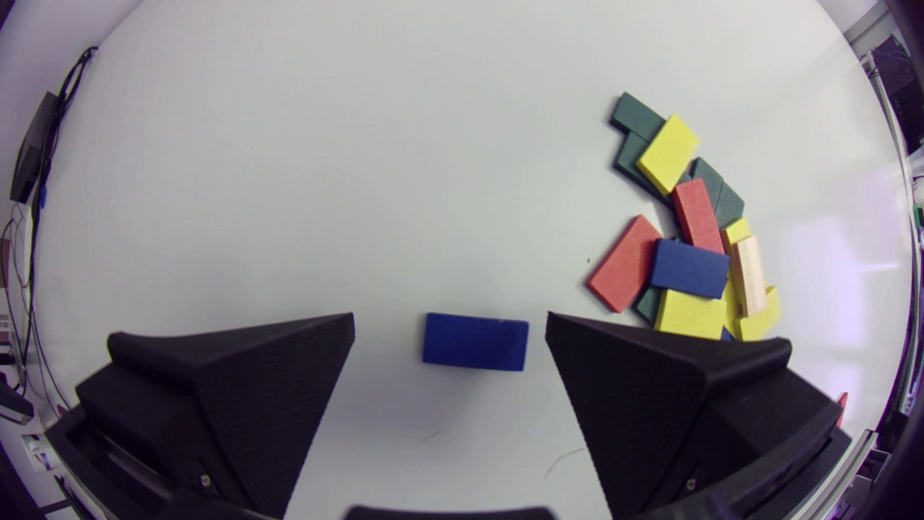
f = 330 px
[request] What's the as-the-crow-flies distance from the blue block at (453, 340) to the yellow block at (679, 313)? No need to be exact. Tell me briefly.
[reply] About 10 cm.
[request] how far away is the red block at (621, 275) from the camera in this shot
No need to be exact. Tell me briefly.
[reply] The red block at (621, 275) sits about 13 cm away.
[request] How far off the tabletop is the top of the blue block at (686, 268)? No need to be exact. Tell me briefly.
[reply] It reaches 2 cm.
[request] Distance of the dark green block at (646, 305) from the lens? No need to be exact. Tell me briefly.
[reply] It's about 12 cm away.
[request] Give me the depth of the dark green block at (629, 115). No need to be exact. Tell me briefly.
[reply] The depth is 14 cm.
